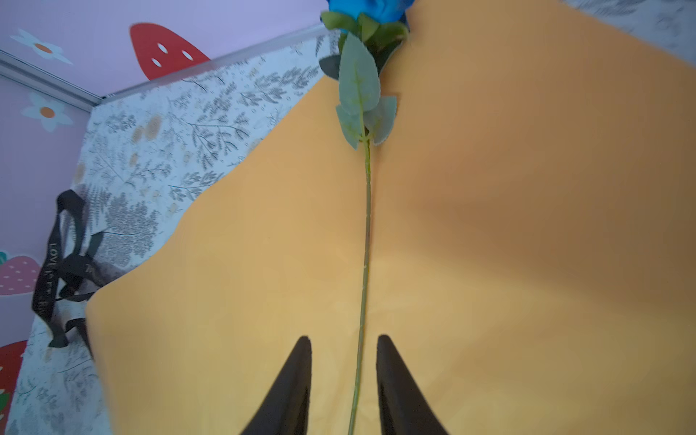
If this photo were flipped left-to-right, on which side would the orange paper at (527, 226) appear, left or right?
Left
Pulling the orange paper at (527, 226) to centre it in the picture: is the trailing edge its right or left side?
Right
